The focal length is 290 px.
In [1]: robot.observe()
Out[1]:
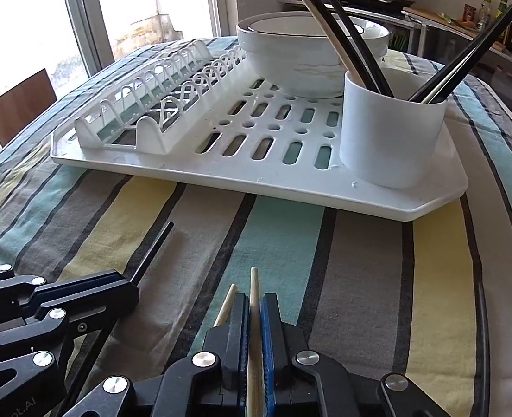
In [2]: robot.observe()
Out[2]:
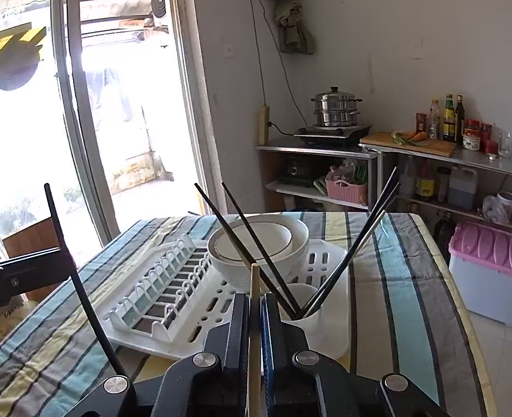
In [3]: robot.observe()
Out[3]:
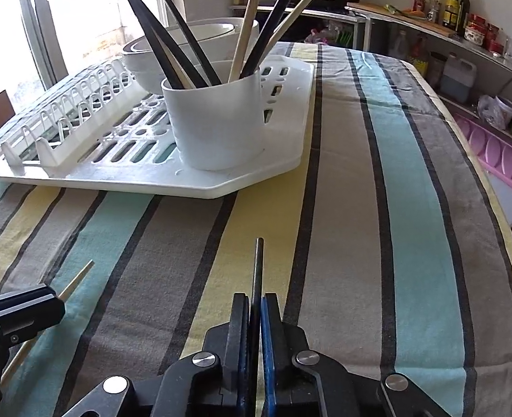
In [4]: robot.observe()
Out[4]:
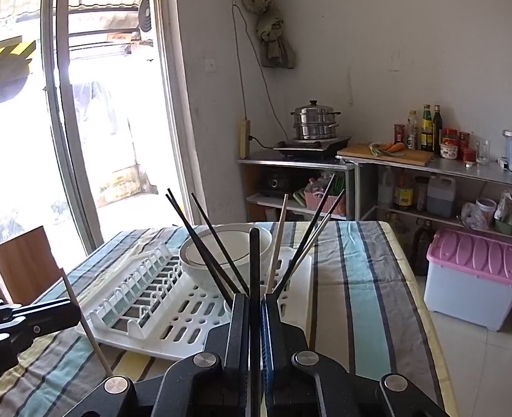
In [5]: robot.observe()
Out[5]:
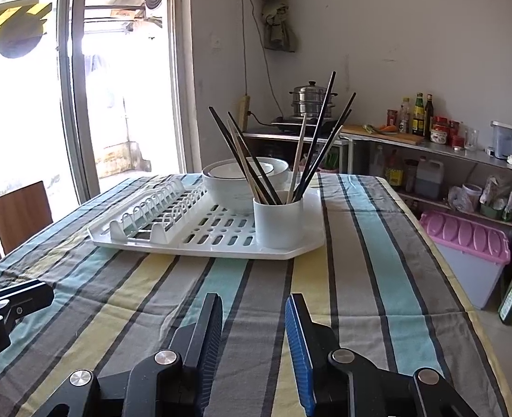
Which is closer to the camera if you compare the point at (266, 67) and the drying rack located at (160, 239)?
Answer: drying rack located at (160, 239)
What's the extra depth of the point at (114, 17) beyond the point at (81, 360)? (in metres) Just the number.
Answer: 2.230
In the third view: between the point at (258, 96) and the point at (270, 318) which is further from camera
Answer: point at (258, 96)
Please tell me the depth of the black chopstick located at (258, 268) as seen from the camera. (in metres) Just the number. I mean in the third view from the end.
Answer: 0.132
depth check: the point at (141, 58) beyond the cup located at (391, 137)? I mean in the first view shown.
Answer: Yes.
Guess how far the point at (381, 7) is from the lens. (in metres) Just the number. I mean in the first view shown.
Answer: 0.915
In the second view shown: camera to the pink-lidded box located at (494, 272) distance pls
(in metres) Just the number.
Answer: 0.885
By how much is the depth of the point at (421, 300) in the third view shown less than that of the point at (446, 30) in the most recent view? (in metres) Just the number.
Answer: 1.001
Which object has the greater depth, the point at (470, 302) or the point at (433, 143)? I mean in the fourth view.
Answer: point at (433, 143)
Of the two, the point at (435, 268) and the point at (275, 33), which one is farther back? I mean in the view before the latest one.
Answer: point at (275, 33)
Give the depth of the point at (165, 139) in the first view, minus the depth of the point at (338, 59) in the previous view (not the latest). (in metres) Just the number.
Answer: -1.366
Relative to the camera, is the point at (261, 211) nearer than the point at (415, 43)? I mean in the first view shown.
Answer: Yes.
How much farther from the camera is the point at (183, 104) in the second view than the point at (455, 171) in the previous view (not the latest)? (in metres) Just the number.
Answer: 0.506
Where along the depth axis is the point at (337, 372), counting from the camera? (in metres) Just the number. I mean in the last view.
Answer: 0.070
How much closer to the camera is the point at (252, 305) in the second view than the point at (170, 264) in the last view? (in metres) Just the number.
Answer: 0.250
